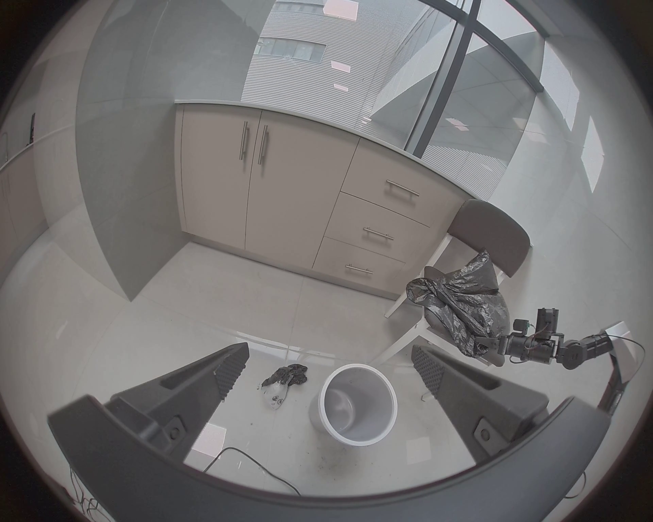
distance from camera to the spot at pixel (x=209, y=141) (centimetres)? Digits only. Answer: 55.3
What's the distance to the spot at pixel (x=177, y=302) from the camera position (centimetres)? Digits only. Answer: 64.6
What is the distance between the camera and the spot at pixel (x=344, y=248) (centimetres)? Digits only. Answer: 84.9
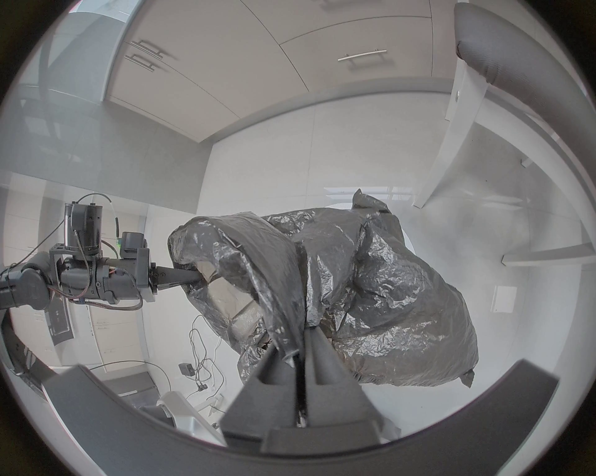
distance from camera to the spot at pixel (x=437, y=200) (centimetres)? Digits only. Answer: 37.2
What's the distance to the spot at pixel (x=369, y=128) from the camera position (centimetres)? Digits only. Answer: 48.4
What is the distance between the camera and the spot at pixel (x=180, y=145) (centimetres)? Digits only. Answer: 76.2
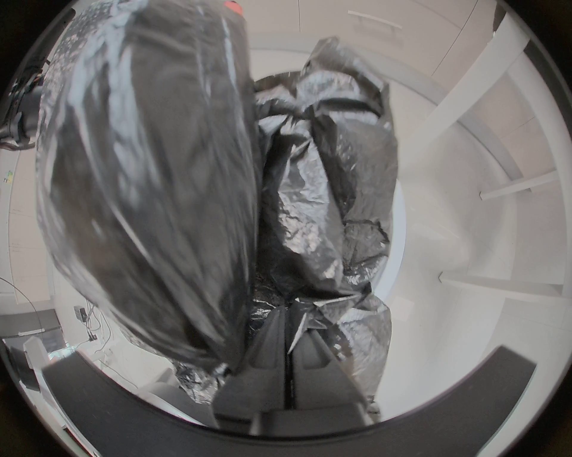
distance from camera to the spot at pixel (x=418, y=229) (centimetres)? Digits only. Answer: 32.4
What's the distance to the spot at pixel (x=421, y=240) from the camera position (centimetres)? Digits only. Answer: 32.2
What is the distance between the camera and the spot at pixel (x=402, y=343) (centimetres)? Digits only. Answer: 30.4
